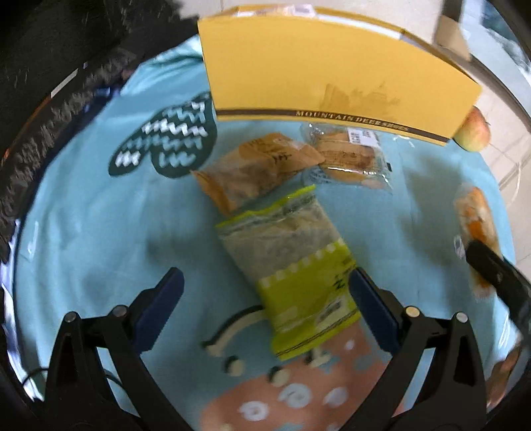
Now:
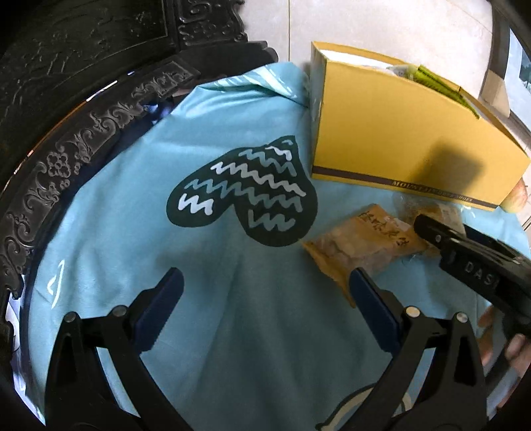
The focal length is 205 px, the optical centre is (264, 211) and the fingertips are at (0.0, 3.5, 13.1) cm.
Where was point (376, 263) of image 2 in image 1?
[260, 180]
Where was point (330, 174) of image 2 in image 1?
[233, 114]
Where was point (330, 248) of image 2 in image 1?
[213, 171]
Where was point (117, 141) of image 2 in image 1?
[76, 124]
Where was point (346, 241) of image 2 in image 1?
[227, 162]
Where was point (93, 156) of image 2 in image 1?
[56, 141]
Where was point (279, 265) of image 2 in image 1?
[176, 191]
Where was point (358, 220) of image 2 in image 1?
[244, 146]
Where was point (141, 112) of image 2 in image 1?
[91, 98]
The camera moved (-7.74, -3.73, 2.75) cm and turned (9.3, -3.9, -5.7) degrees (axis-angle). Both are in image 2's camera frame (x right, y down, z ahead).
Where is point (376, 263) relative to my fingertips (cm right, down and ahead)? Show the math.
In image 1: (260, 180)
Lens distortion: too large to triangulate
Depth ≈ 12.3 cm
Right of the camera ≈ 7.7 cm
Down from the camera ≈ 3.6 cm
Offset = (right, down, depth) - fingertips = (7.7, 3.6, 12.3) - (0.0, 3.5, 13.1) = (7.7, 0.1, -0.8) cm
Would closing now pinch that exact spot? no
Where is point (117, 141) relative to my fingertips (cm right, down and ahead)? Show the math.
In image 1: (76, 124)
Lens distortion: too large to triangulate
Depth ≈ 19.9 cm
Right of the camera ≈ -18.6 cm
Down from the camera ≈ -8.9 cm
Offset = (right, down, depth) - fingertips = (-18.6, -8.9, 19.9) - (0.0, 3.5, 13.1) = (-18.6, -12.4, 6.8) cm
Would closing now pinch that exact spot? no
